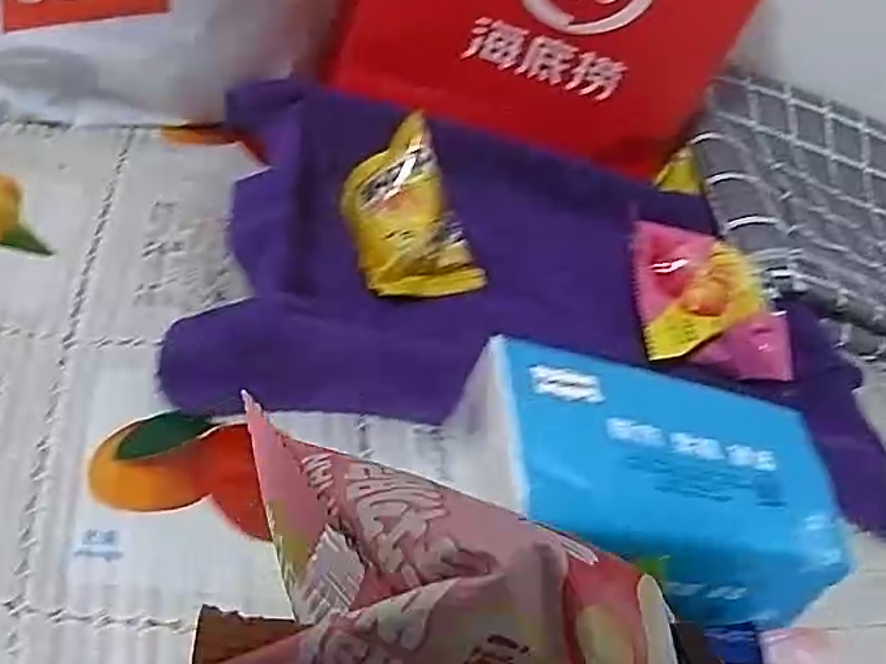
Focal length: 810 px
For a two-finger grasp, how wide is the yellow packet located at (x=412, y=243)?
4.6 centimeters
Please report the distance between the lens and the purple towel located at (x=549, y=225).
47.3 centimeters
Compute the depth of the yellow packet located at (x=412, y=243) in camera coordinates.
36.3 centimeters
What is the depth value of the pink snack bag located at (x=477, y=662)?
8.8 centimeters
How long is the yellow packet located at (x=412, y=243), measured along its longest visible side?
7.7 centimeters
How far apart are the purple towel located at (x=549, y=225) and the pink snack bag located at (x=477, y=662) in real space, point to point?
41.6 centimeters
